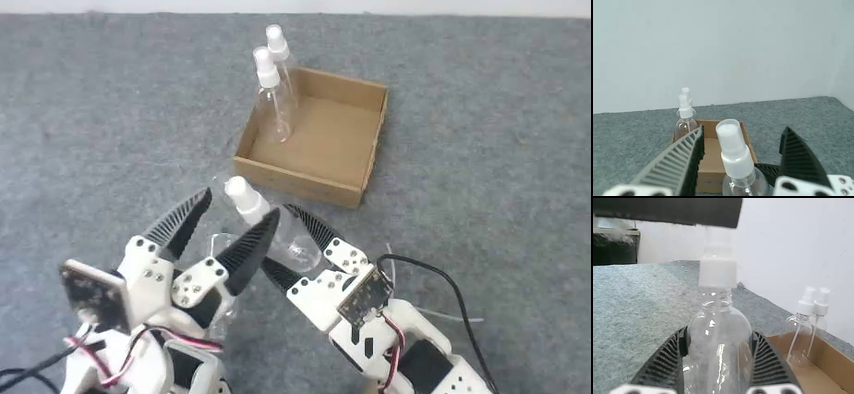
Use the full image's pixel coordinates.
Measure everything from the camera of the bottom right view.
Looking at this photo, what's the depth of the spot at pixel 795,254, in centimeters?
Around 51.8 centimeters
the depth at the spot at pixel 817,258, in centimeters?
Around 47.8 centimeters
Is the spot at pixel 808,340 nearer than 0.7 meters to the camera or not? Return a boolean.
True
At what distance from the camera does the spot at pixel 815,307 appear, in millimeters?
Around 306 millimeters
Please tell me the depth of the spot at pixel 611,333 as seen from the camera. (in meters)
Around 0.355 meters
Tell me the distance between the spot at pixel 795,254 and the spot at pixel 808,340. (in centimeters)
Around 27.4 centimeters
